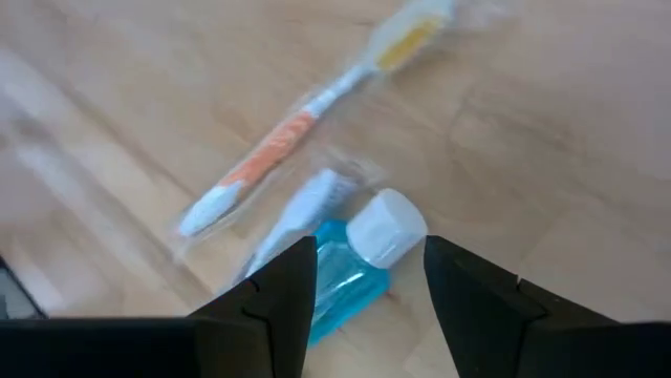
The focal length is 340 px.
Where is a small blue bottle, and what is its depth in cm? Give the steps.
Pixel: (364, 245)
Endpoints: (323, 222), (378, 296)
Apparent size = sqrt((378 - 323)**2 + (296 - 222)**2) = 92 px
Real size ~ 3.9 cm
Distance from the camera = focal length * real size / apparent size = 340 * 3.9 / 92 = 14.4 cm
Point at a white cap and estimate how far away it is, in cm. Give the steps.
Pixel: (388, 226)
Endpoints: (361, 255), (412, 203)
Apparent size = sqrt((412 - 361)**2 + (255 - 203)**2) = 73 px
Real size ~ 2.9 cm
Distance from the camera = focal length * real size / apparent size = 340 * 2.9 / 73 = 13.5 cm
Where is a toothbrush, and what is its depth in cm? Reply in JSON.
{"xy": [402, 36], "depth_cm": 12.6}
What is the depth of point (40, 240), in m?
0.332
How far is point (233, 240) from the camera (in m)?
0.192
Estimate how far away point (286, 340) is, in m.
0.070
